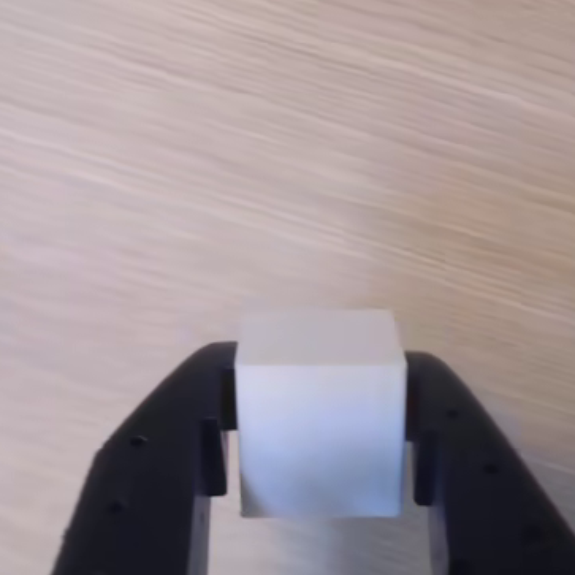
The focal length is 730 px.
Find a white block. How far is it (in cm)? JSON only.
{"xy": [320, 376], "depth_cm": 11.4}
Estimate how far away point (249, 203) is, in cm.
17.9
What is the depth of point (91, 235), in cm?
17.8
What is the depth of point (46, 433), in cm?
17.7
